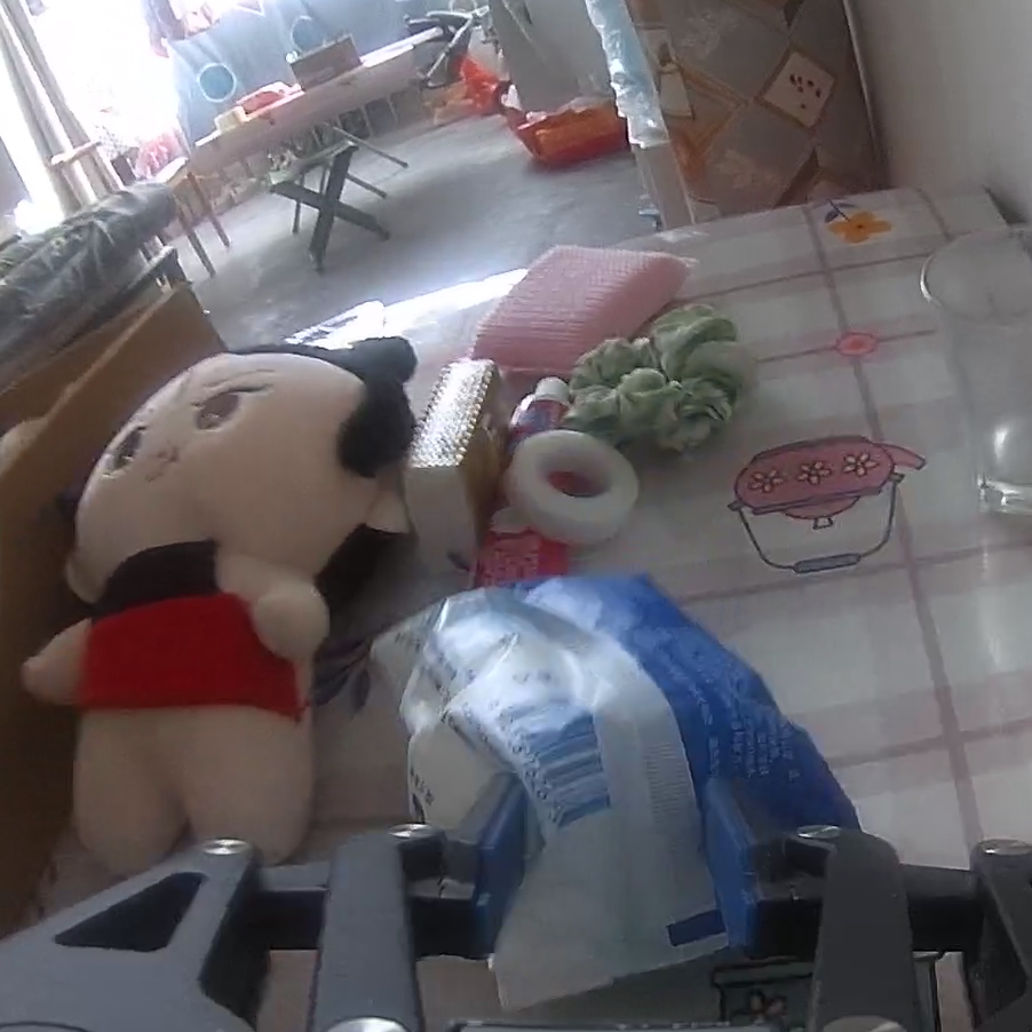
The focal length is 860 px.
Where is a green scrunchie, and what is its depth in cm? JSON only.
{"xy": [669, 389], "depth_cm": 31.7}
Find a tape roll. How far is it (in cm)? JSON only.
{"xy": [555, 514], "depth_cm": 29.6}
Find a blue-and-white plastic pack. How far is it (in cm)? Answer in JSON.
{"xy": [587, 695], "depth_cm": 12.6}
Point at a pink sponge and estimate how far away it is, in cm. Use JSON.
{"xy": [580, 296], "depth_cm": 39.5}
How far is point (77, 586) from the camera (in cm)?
29.8
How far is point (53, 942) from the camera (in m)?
0.060
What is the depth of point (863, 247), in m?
0.407
